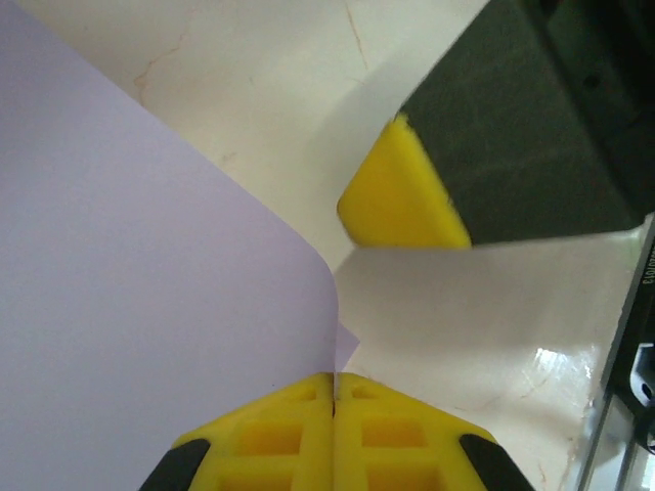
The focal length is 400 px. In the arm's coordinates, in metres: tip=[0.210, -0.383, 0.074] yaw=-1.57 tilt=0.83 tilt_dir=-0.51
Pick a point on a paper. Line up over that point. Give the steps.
Paper: pixel (162, 302)
Spot straight below the gripper: (259, 379)
Gap right in the image ≈ -0.034 m
Gap up in the image ≈ 0.026 m
Image right, in the arm's axes = (cos(yaw), sin(yaw)) = (cos(-1.57), sin(-1.57)) = (0.001, -1.000)
Image up, in the arm's axes = (-sin(yaw), cos(yaw)) = (1.000, 0.001)
Move = gap right × image right + gap up × image up = -0.034 × (0.001, -1.000) + 0.026 × (1.000, 0.001) = (0.026, 0.034) m
Goal = tip + move = (0.210, -0.383) + (0.026, 0.034) = (0.236, -0.349) m
Length of the move = √(0.026² + 0.034²) = 0.043 m
Lined up already (within 0.02 m)? 0.043 ≥ 0.02, so no
